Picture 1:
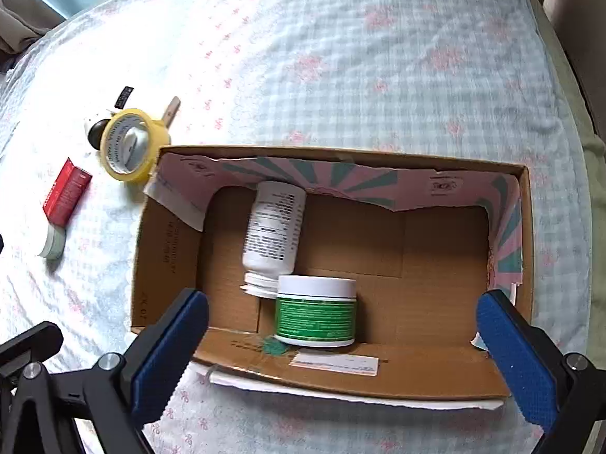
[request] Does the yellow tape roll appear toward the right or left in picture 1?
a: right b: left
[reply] b: left
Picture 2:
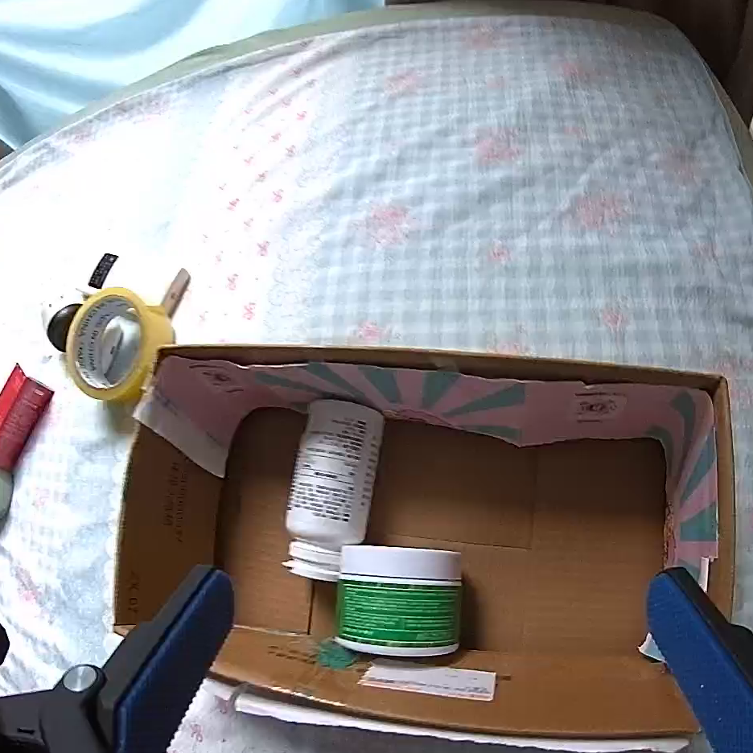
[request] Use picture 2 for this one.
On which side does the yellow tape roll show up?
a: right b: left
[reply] b: left
